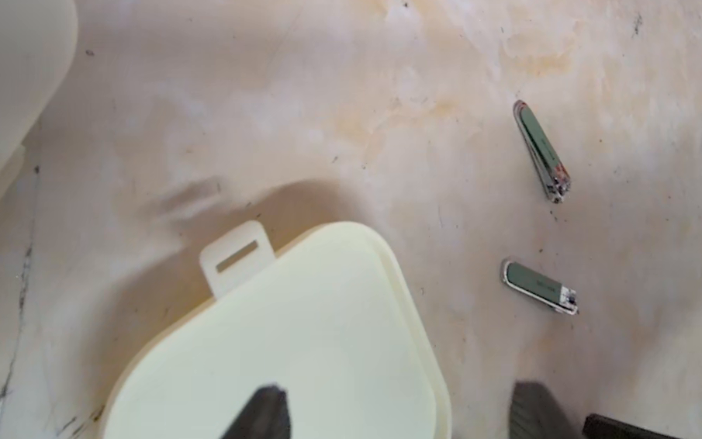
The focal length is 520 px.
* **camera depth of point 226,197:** 0.175 m
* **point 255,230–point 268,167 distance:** 0.025 m
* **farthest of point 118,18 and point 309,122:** point 309,122
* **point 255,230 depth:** 0.168 m
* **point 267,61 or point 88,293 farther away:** point 267,61
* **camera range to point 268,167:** 0.184 m
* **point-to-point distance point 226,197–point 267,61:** 0.047 m
